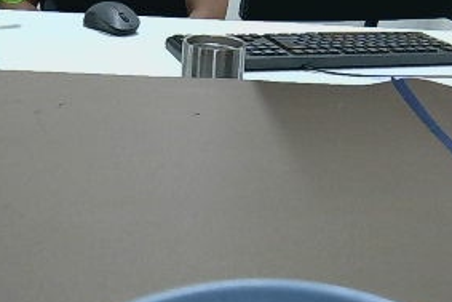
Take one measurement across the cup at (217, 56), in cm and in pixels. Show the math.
Actual span ≈ 5.6 cm
Opposite edges: (181, 56), (243, 56)
Span in pixels = 243 - 181 = 62 px
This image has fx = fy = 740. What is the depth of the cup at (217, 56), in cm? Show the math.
Distance from the camera = focal length · actual span / span in pixels = 740 · 5.6 / 62 = 66.8 cm
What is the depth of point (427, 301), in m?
0.33
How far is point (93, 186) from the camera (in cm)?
42.2
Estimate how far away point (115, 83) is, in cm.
59.9
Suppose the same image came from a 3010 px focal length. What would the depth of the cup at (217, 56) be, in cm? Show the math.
Distance from the camera = focal length · actual span / span in pixels = 3010 · 5.6 / 62 = 271.9 cm
